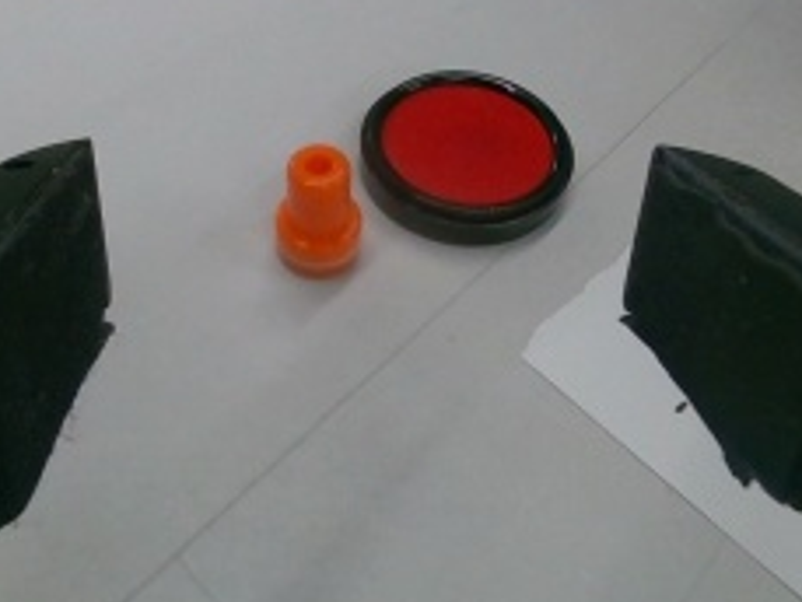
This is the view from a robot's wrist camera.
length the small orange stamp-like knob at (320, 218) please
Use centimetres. 3.8 centimetres
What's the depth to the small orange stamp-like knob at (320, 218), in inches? 8.4 inches
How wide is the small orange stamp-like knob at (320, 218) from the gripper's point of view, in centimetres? 2.2 centimetres
